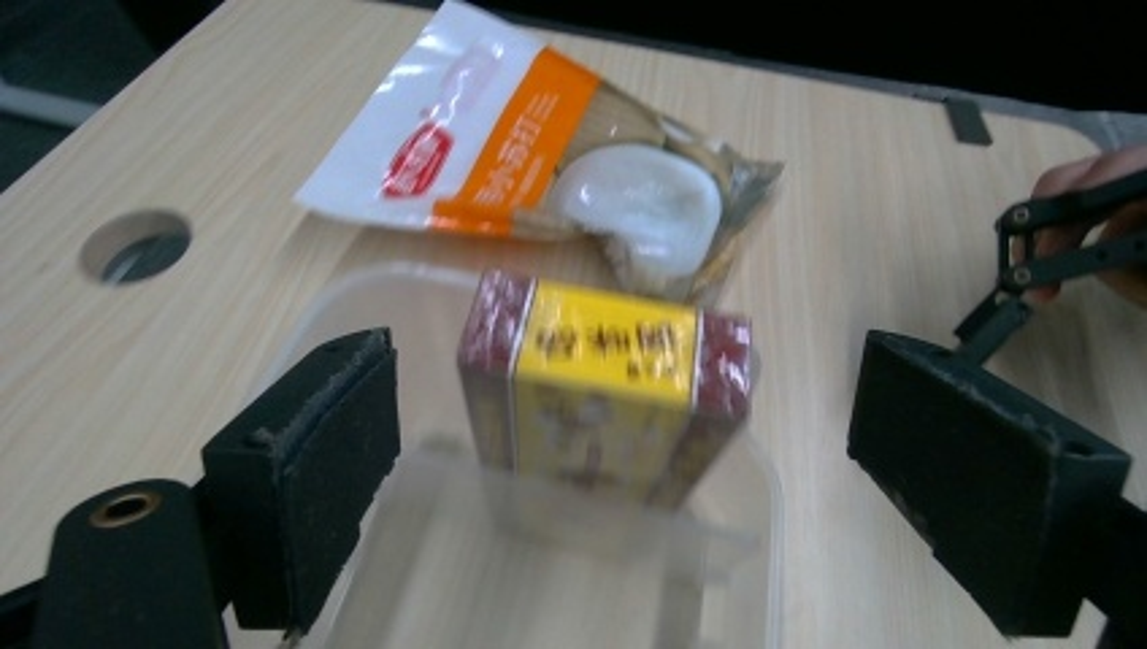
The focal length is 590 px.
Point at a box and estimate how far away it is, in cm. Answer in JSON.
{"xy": [604, 388], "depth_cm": 11.7}
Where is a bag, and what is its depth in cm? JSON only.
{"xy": [528, 123], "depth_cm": 30.1}
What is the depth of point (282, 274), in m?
0.281
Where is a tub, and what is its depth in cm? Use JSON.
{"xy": [731, 569], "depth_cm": 19.2}
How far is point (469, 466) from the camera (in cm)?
17.0
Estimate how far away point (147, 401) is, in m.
0.240
